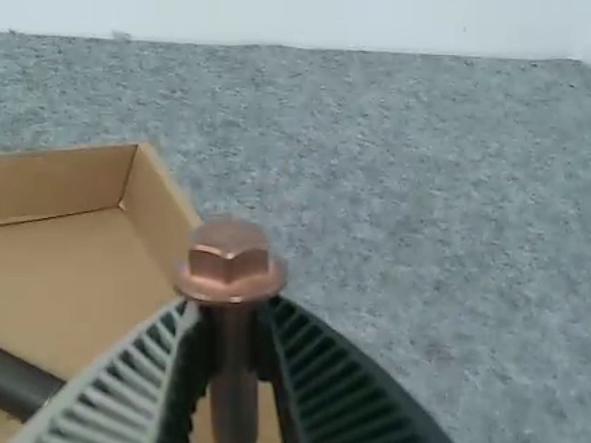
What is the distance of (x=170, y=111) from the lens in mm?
378

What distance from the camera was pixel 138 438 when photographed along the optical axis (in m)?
0.083

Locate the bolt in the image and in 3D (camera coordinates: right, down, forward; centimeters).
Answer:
(231,277), at (-1.1, 1.0, 10.6)

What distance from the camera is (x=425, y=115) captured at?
487 millimetres

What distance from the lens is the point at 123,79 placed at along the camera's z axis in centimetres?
38.6

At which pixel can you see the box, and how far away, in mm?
(16, 178), 255 mm

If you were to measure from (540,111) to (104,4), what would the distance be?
0.389m

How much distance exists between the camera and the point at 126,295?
0.865 ft

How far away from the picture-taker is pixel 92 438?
83mm

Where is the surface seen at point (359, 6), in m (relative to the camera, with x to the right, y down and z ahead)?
(0.052, -0.177, 0.504)

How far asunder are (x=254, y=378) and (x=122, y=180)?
19.2 centimetres

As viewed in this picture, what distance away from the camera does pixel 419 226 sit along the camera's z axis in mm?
375

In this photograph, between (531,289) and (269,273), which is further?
(531,289)

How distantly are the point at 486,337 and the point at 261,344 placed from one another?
239 mm

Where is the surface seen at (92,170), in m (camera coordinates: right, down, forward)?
(-0.092, -0.023, 0.273)

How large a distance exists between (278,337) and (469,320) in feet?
0.800

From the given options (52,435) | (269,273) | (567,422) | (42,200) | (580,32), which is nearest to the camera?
(52,435)

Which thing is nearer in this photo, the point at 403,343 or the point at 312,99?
the point at 403,343

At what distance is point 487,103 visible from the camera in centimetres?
53.9
